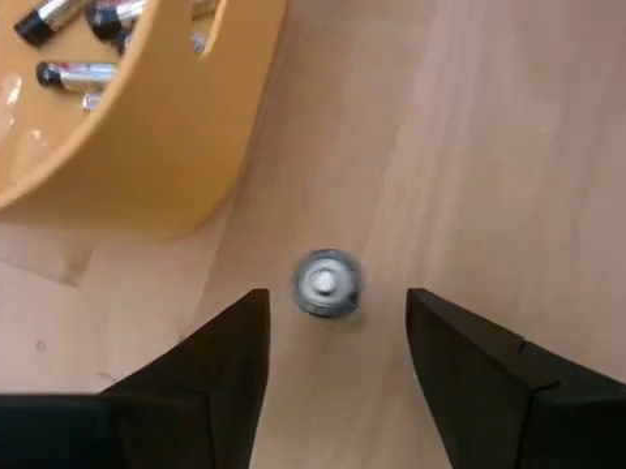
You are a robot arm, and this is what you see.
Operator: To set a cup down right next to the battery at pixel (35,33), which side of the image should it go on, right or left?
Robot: left
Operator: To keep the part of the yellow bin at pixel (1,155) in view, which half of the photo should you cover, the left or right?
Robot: right
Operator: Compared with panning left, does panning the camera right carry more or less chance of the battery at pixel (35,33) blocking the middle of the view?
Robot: less
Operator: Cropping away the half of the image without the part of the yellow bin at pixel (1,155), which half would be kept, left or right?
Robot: left
